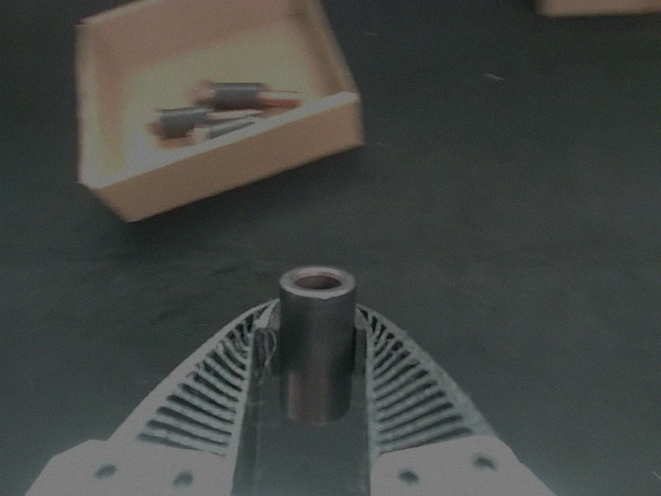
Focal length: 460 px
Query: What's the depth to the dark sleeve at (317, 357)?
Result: 0.118 m
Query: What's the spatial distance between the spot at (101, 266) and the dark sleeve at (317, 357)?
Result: 0.213 m
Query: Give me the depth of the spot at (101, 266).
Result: 0.280 m
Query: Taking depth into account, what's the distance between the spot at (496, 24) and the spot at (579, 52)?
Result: 0.060 m
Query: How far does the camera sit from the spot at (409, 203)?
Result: 0.272 m
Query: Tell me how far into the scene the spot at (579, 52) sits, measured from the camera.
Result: 0.308 m
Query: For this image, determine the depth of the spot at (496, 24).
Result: 0.330 m
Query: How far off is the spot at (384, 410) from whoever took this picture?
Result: 0.090 m
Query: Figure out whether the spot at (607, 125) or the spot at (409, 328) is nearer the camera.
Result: the spot at (409, 328)
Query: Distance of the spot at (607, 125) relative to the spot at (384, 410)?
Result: 0.263 m
